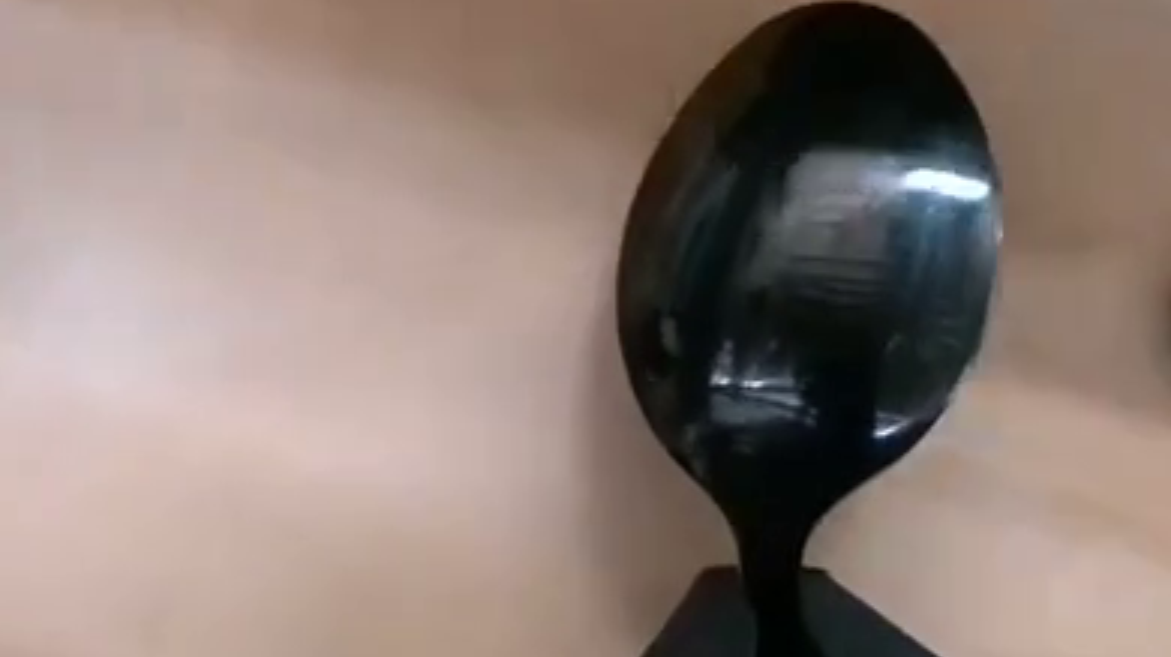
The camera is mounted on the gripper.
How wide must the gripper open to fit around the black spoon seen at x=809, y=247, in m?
0.035
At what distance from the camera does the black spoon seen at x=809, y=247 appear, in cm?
8.6
